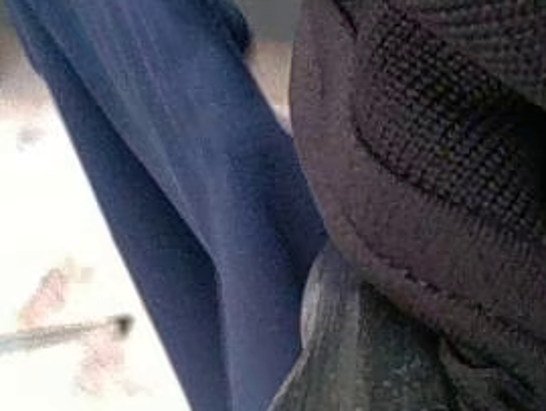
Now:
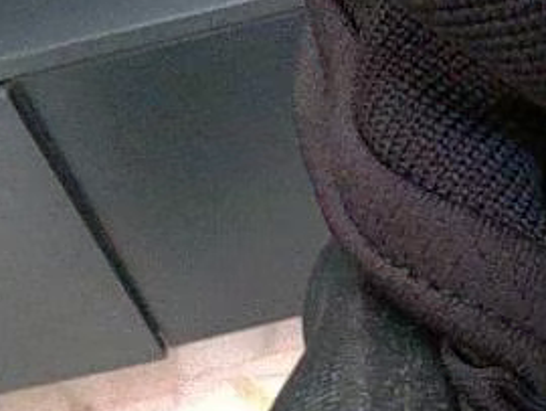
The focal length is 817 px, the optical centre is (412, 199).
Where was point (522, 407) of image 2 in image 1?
on the gripper
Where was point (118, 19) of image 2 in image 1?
out of view
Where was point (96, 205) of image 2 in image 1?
out of view
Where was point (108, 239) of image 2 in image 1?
out of view
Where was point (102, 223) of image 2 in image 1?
out of view
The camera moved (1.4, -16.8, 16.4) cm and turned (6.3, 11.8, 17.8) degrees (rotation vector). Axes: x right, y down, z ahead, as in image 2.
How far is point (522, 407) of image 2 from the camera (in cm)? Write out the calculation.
In image 1: it moves with the camera, so can't triangulate
Estimated depth ≈ 6.6 cm
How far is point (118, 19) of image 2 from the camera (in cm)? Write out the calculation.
In image 1: out of view, so can't triangulate
Estimated depth ≈ 54.9 cm
